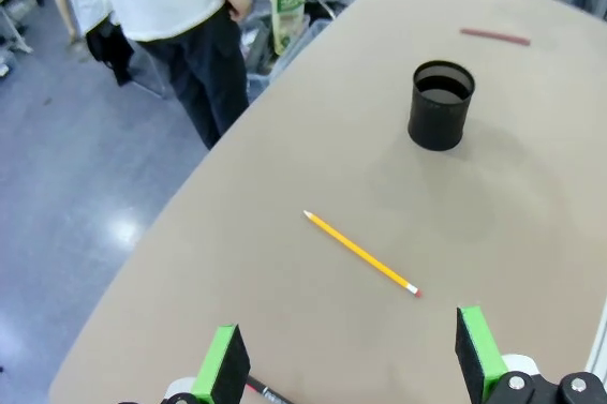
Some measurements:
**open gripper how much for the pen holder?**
The pen holder is approximately 74 millimeters in width.

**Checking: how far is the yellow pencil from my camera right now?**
The depth of the yellow pencil is 476 millimeters.

